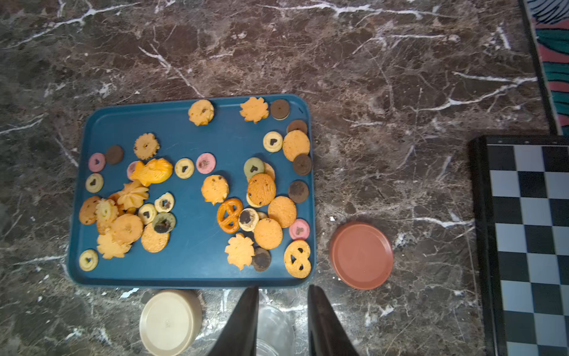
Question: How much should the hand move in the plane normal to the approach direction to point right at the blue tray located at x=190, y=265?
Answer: left by 139 mm; down by 149 mm

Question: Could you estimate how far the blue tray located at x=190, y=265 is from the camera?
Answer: 300 mm

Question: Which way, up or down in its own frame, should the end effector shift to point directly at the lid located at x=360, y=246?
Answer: down

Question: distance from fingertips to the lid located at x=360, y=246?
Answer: 205 mm

